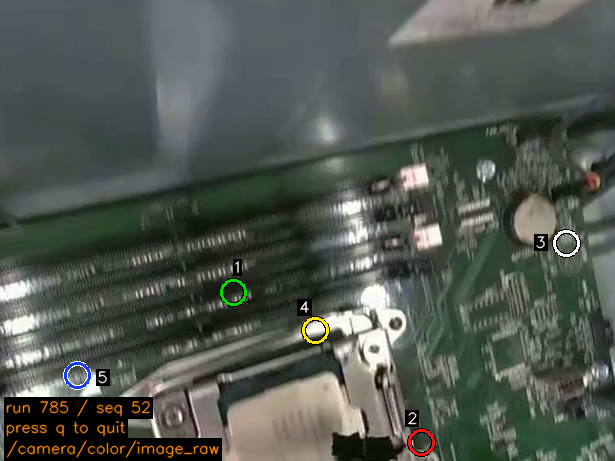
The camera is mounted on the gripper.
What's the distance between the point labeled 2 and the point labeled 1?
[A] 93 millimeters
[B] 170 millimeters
[A] 93 millimeters
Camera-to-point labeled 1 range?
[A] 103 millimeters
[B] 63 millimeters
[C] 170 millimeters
[C] 170 millimeters
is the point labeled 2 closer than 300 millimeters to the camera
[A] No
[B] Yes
[B] Yes
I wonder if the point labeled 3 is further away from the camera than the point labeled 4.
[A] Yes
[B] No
[A] Yes
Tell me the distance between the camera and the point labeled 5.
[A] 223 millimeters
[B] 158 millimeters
[B] 158 millimeters
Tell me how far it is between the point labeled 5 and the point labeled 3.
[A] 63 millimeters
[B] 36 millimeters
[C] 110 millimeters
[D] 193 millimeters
[D] 193 millimeters
